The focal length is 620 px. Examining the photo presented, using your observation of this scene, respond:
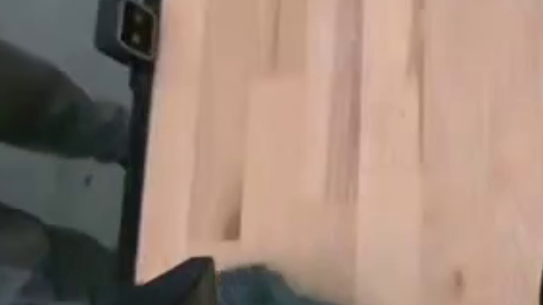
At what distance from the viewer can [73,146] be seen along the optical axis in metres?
1.113

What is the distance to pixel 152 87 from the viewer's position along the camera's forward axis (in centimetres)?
54.7

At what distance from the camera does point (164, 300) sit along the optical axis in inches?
3.34

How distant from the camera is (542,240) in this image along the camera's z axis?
398mm

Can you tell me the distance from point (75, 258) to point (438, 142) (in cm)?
77.2

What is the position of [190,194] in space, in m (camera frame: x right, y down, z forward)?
(-0.065, 0.035, 0.511)

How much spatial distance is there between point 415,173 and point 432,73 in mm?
76

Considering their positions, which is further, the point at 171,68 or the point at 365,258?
the point at 171,68

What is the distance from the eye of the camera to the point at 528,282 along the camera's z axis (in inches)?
15.58

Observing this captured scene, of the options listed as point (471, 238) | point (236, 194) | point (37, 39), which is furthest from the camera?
point (37, 39)

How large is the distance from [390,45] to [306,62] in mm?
69

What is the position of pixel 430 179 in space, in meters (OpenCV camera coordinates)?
(0.115, 0.019, 0.436)

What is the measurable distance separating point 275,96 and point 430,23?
133mm

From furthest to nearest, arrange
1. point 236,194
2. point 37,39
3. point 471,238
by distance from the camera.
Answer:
point 37,39
point 236,194
point 471,238

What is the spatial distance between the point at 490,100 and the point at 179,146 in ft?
0.830

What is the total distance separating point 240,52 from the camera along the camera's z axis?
1.704 feet

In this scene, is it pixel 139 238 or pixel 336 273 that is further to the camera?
pixel 139 238

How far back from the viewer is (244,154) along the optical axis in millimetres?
499

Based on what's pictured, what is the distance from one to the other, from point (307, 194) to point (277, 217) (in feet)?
0.099

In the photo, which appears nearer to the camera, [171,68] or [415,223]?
[415,223]

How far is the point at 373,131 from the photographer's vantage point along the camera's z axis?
0.460 meters

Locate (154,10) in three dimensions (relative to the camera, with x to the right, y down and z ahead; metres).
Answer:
(-0.101, -0.124, 0.553)

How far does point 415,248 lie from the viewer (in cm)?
43.0
